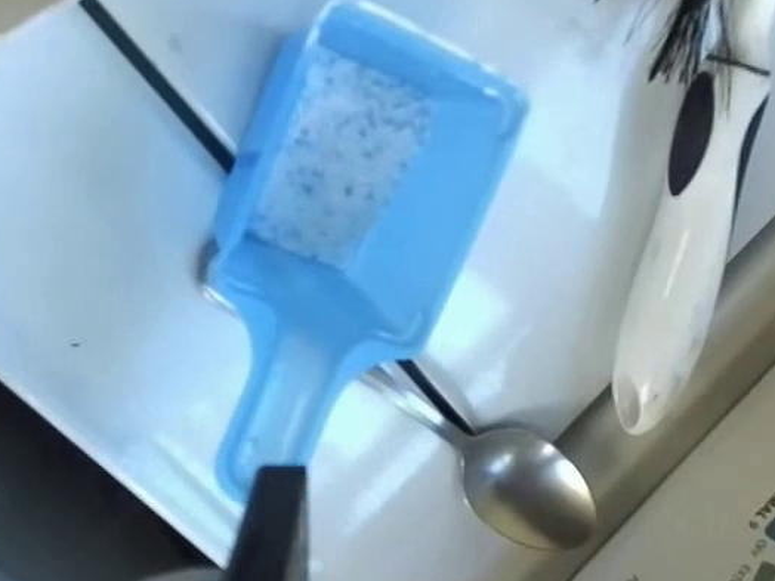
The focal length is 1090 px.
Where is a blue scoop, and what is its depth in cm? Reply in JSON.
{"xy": [386, 121], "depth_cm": 29.2}
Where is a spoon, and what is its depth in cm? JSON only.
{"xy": [524, 484], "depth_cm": 35.5}
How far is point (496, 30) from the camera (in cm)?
31.0
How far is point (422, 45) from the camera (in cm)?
25.6
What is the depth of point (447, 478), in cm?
35.6
